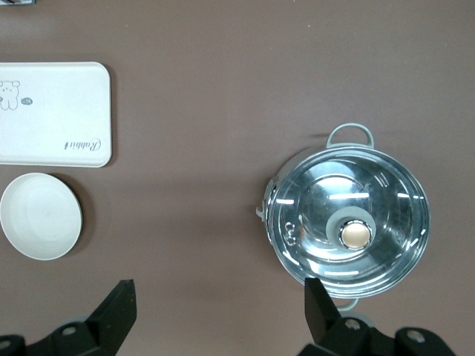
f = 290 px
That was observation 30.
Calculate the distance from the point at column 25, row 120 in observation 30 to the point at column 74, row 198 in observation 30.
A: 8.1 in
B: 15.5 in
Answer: A
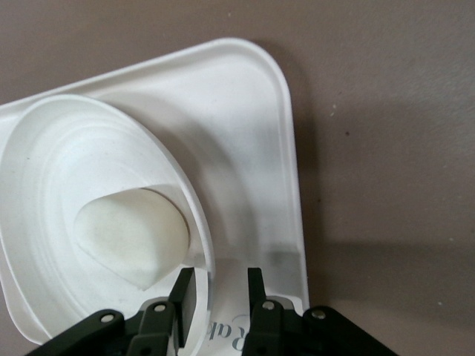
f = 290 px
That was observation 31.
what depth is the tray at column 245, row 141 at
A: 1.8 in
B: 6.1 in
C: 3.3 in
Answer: B
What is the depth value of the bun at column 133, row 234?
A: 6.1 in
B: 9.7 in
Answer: A
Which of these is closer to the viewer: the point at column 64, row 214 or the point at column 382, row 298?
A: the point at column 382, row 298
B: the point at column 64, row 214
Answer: A
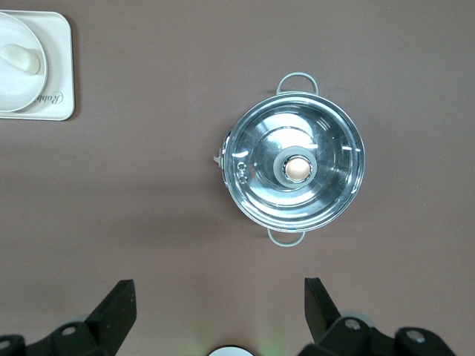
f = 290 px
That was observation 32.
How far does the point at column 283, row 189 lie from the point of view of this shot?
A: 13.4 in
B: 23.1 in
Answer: B
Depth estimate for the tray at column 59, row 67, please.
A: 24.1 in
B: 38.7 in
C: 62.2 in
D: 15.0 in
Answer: A
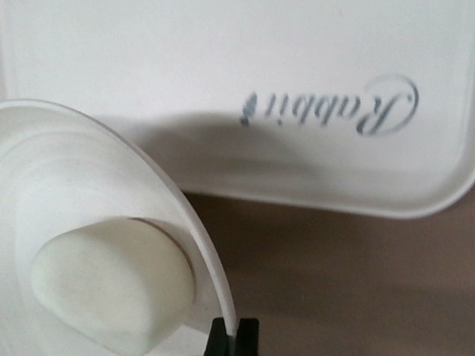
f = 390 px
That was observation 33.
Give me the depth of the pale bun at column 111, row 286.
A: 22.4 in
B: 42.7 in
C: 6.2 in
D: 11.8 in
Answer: C
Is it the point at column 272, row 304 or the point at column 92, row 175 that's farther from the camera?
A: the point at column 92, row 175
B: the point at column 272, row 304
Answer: B
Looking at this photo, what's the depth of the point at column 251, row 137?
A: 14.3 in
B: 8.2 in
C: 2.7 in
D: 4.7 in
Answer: B
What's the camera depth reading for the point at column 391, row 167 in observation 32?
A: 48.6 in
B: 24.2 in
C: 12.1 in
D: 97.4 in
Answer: B
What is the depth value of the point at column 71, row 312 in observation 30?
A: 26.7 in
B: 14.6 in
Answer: A
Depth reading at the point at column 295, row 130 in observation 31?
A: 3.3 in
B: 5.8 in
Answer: B
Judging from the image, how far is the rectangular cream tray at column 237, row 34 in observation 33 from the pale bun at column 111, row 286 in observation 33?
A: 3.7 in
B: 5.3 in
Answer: B
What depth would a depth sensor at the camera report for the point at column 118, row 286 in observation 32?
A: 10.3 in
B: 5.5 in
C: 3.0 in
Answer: B
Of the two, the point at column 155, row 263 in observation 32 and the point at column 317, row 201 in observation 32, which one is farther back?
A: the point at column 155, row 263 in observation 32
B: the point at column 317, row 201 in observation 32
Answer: A
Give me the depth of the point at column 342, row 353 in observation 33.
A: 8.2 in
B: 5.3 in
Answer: A
